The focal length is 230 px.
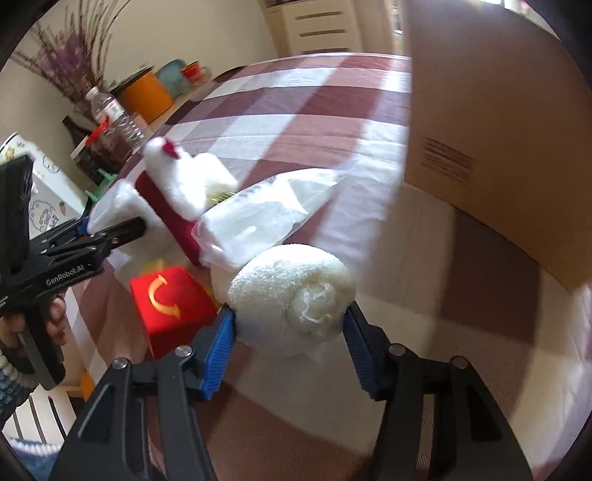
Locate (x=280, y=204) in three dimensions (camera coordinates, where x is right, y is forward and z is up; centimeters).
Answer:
(-0.7, 15.1, 2.9)

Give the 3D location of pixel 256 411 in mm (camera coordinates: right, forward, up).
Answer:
(-23, 125, -113)

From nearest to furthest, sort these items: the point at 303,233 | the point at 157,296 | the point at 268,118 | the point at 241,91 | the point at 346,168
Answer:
the point at 157,296, the point at 303,233, the point at 346,168, the point at 268,118, the point at 241,91

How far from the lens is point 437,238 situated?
146mm

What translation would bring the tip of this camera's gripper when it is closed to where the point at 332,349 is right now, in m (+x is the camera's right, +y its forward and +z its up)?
(0.026, 0.005, -0.029)

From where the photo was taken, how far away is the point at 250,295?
107 mm

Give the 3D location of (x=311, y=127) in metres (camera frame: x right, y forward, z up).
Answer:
(0.026, 0.250, 0.147)

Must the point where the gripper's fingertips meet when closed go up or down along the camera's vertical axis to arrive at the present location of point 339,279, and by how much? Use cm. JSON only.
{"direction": "up", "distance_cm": 2.0}

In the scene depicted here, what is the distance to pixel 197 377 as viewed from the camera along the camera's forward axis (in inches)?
2.60

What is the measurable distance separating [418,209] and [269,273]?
0.433 ft

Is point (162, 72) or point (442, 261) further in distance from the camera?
point (162, 72)

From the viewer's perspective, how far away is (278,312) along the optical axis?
0.107 m

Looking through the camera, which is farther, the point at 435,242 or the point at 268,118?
the point at 268,118

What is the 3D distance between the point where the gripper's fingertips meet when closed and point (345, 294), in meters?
0.034

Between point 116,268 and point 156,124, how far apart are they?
47.3 cm

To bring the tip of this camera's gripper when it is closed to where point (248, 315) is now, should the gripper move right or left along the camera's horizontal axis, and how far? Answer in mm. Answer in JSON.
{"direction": "left", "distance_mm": 22}

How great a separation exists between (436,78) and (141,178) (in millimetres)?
223

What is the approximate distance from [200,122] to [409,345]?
46.3cm

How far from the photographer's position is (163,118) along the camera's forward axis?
49.4 cm

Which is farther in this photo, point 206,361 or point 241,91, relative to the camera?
point 241,91

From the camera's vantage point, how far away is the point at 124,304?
0.670 ft

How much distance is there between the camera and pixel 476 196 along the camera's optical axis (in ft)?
0.414

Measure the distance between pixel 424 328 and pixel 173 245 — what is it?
0.788 feet

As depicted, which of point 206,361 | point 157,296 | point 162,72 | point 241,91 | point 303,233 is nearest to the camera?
point 206,361

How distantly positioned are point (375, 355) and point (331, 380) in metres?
0.067

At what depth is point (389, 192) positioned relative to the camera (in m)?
0.176

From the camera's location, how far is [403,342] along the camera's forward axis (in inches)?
4.82
